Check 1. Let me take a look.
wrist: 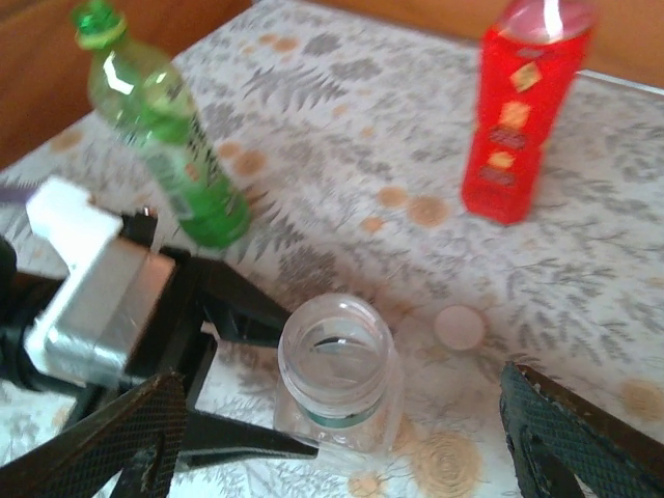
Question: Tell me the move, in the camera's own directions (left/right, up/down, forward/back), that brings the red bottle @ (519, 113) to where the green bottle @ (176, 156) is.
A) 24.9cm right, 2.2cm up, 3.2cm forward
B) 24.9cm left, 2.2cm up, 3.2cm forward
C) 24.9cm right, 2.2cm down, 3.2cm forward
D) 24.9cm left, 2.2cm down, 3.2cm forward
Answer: D

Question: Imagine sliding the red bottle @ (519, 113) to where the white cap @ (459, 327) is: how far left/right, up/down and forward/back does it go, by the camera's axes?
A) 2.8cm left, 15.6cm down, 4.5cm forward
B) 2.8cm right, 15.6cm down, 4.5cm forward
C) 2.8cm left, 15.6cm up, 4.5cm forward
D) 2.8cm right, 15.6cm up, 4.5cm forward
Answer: A

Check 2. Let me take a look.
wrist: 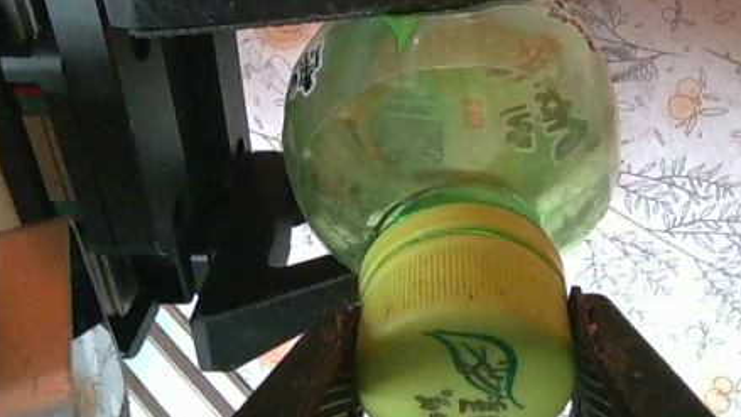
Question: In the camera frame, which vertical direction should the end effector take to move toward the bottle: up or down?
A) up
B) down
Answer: A

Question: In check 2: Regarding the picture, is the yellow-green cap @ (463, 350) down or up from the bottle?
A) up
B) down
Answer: B

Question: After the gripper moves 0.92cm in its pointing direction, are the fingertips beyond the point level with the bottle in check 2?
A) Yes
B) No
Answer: B

